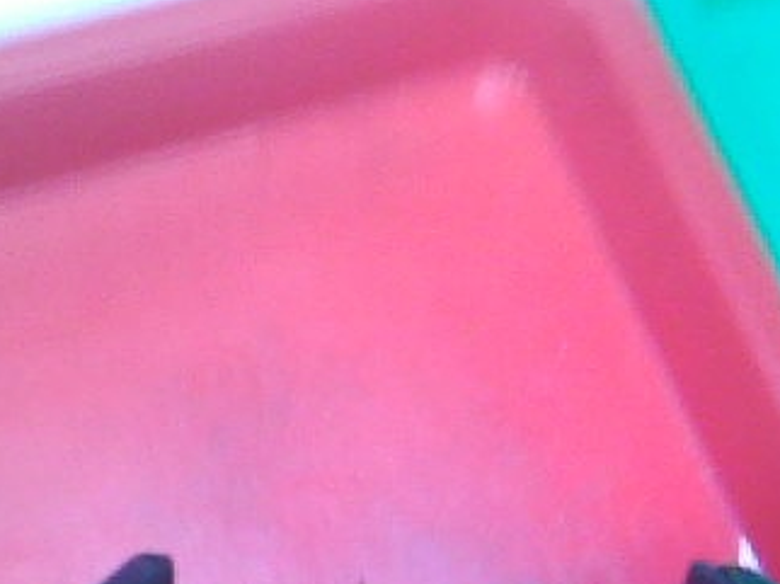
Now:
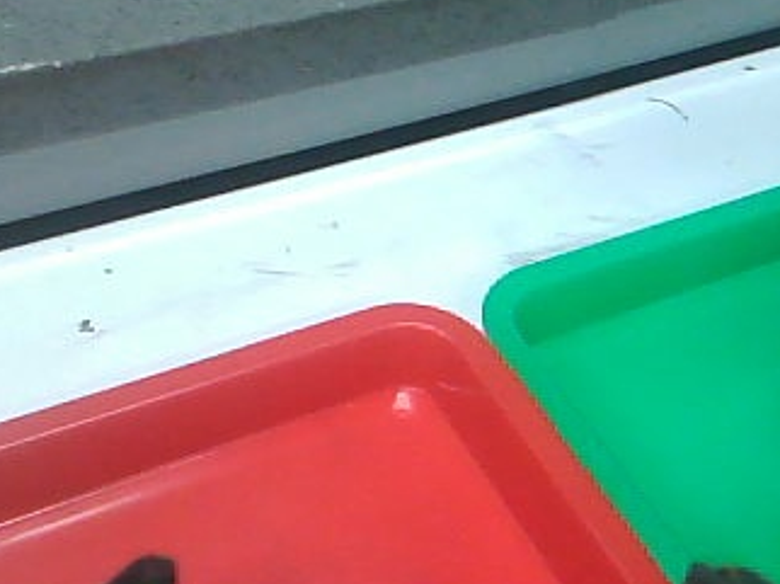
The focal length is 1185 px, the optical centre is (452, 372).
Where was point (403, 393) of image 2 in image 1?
[491, 75]
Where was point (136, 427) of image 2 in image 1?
[39, 112]
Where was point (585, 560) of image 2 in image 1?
[760, 427]
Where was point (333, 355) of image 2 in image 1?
[381, 8]
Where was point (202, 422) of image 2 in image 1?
[154, 108]
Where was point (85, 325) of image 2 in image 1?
out of view
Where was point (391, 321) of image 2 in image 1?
out of view
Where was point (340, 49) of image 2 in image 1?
out of view
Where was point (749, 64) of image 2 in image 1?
out of view
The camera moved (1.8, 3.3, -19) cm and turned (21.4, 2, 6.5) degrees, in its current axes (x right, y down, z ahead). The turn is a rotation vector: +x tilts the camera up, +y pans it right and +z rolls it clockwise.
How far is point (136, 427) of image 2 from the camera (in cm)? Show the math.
Match in image 1: (39, 112)
Lens distortion: small
Without the rotation = (39, 112) rotated by (-21.4, -2, -6.5) degrees = (-8, 610)
Disparity in y = 610 - 427 = 183 px
Pixels from centre = 610 - 372 = 238 px
Depth = (focal length * move down - pixels from centre * move ahead) / disparity = (1185 * 3.3 - 238 * (-19)) / 183 = (3910.5 - (-4522)) / 183 = 8432.5 / 183 = 46.1 cm
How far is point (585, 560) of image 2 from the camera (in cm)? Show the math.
Match in image 1: (760, 427)
Lens distortion: small
Without the rotation = (760, 427) rotated by (-21.4, -2, -6.5) degrees = (772, 860)
Disparity in y = 860 - 560 = 300 px
Pixels from centre = 860 - 372 = 488 px
Depth = (focal length * move down - pixels from centre * move ahead) / disparity = (1185 * 3.3 - 488 * (-19)) / 300 = (3910.5 - (-9272)) / 300 = 13182.5 / 300 = 43.9 cm
